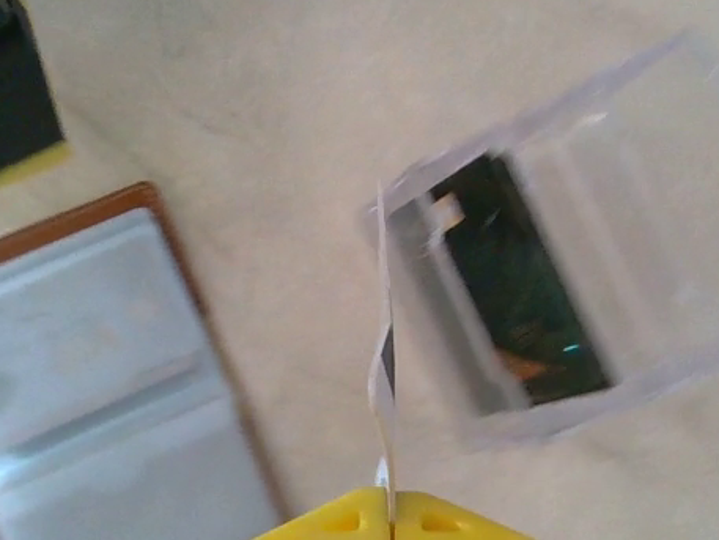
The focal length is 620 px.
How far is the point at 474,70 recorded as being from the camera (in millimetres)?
260

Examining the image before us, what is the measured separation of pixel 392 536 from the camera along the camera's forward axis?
0.07 meters

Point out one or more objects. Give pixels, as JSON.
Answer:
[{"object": "thin pale card", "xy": [383, 370]}]

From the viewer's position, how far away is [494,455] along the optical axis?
0.24 meters

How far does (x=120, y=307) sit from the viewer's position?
0.774 feet

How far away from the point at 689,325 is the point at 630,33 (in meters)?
0.13

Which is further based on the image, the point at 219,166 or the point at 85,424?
the point at 219,166

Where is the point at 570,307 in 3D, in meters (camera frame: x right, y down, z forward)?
(0.069, 0.012, 0.198)

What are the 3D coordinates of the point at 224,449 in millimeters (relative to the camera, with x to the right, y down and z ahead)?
(-51, 67, 231)

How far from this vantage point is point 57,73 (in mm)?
258

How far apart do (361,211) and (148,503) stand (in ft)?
0.45

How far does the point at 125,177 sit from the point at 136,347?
7.0 centimetres

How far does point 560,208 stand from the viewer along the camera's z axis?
252mm

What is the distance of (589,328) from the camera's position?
19.7cm

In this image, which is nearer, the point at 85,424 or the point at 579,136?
the point at 85,424

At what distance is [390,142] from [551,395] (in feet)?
0.39

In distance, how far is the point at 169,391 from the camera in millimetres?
233
